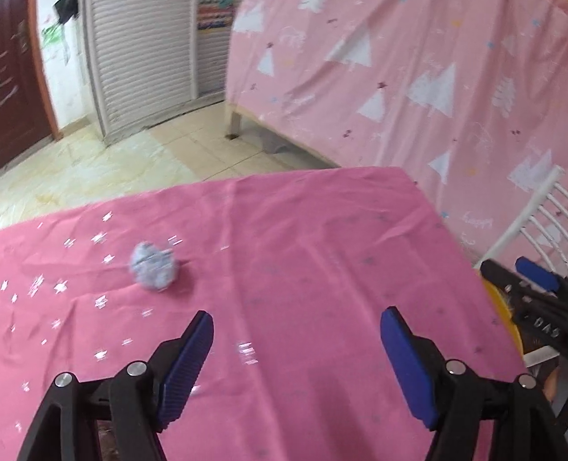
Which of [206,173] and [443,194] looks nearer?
[443,194]

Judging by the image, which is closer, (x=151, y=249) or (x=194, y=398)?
(x=194, y=398)

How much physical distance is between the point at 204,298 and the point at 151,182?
1383 millimetres

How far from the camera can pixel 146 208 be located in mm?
250

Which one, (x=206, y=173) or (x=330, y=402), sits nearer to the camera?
(x=330, y=402)

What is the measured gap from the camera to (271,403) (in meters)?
0.15

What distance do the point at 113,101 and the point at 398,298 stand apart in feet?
6.32

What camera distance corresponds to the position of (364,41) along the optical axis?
881 mm

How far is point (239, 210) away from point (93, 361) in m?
0.19

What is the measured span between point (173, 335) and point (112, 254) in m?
0.10

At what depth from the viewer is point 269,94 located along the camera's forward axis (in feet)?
4.19

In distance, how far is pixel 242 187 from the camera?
282mm

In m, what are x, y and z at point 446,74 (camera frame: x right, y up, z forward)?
(0.588, 0.586, 0.757)

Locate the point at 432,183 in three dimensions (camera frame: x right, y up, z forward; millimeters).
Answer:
(570, 190, 937)

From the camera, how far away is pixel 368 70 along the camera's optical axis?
37.03 inches

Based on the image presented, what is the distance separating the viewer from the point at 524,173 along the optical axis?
2.473 ft

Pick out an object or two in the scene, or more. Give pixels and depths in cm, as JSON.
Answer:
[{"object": "pink tablecloth", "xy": [293, 252], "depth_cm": 23.8}, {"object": "crumpled white-blue paper ball", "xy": [154, 271], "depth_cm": 18.7}]

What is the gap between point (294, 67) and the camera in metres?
1.12
